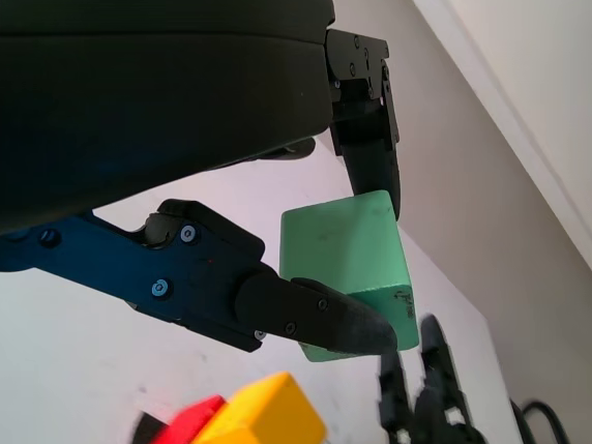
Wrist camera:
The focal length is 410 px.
depth of the point at x=85, y=361
Use cm.
23.8 cm from the camera.

Find the distance between the point at x=550, y=17 and the camera. Use cm.
About 51.4 cm from the camera.

For the log: distance between the point at x=528, y=59 and the point at x=85, y=361, in cm?
roughly 63.0 cm

In this image, is the point at x=351, y=378 over 20 cm away from the camera?
yes

